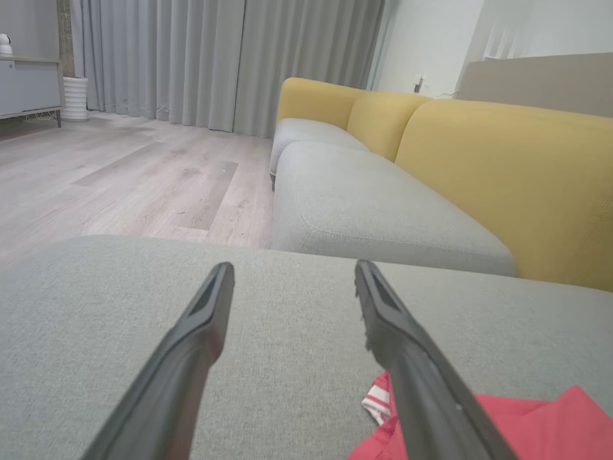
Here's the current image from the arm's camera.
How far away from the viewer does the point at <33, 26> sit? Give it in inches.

95.7 in

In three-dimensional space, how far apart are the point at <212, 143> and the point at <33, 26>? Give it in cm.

171.8 cm

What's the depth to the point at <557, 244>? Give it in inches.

28.7 in

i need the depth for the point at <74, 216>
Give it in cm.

119.6 cm

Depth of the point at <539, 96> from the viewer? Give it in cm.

126.3 cm

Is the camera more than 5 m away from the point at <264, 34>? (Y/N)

N

